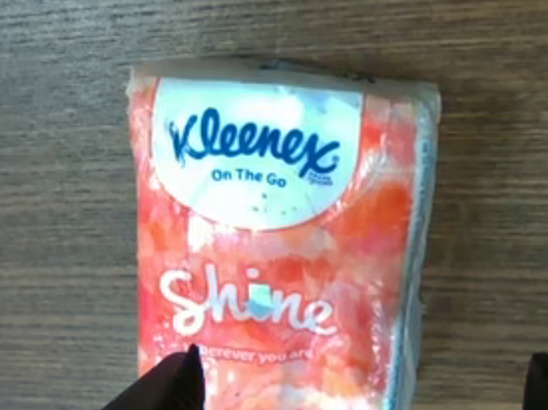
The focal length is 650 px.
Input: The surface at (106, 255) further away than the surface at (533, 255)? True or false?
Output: True
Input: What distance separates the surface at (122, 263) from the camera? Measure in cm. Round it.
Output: 16 centimetres
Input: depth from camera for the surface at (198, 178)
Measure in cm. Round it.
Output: 11 centimetres
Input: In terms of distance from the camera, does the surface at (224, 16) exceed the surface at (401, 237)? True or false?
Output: True
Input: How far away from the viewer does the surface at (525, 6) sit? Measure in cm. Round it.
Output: 11 centimetres
